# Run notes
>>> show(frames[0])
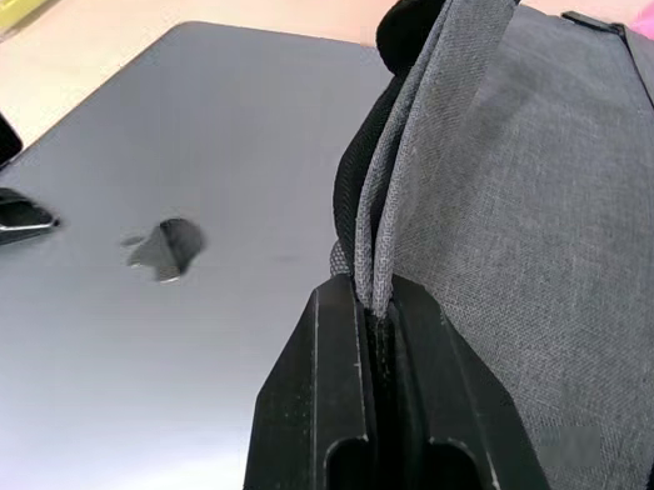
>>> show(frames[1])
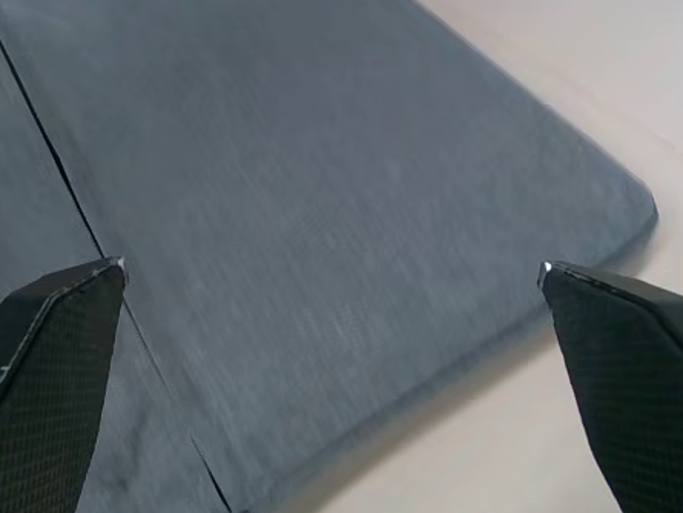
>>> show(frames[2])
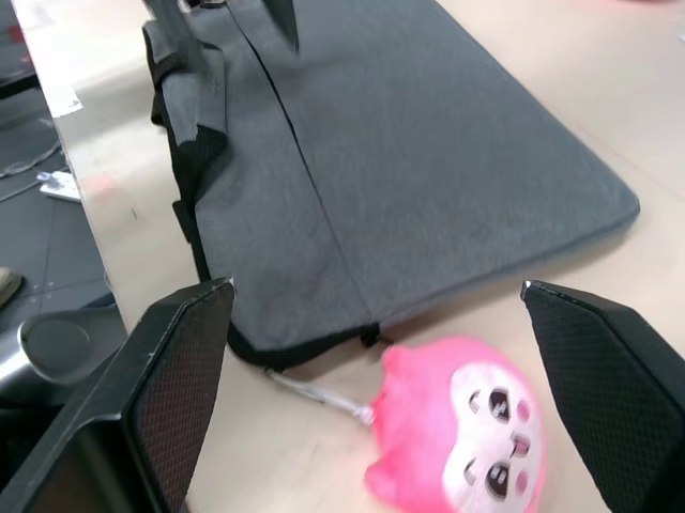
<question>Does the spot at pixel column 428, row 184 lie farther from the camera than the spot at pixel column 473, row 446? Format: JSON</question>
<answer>{"answer": true}</answer>
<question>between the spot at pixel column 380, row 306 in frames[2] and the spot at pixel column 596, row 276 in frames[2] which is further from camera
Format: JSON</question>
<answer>{"answer": "spot at pixel column 596, row 276 in frames[2]"}</answer>
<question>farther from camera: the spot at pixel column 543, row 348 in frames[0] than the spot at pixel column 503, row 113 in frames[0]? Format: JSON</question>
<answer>{"answer": false}</answer>
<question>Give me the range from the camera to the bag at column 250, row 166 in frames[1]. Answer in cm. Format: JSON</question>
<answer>{"answer_cm": 23.0}</answer>
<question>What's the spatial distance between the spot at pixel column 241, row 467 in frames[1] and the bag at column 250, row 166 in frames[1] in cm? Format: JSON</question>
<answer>{"answer_cm": 10.8}</answer>
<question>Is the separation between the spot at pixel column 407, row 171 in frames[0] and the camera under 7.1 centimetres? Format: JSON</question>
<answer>{"answer": false}</answer>
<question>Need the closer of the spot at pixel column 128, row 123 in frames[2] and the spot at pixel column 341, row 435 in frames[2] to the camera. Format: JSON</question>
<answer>{"answer": "spot at pixel column 341, row 435 in frames[2]"}</answer>
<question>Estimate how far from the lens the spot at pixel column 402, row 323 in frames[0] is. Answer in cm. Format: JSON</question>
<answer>{"answer_cm": 7.4}</answer>
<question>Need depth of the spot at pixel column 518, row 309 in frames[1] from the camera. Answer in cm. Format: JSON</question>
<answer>{"answer_cm": 20.9}</answer>
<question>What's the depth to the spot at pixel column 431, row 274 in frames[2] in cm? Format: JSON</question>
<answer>{"answer_cm": 22.2}</answer>
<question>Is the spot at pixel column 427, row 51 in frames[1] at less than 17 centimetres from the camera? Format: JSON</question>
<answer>{"answer": false}</answer>
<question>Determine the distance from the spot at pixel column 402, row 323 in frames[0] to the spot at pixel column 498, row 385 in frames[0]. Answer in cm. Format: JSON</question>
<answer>{"answer_cm": 1.6}</answer>
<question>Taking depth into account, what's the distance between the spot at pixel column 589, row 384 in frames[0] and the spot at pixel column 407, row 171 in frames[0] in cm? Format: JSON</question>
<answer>{"answer_cm": 5.9}</answer>
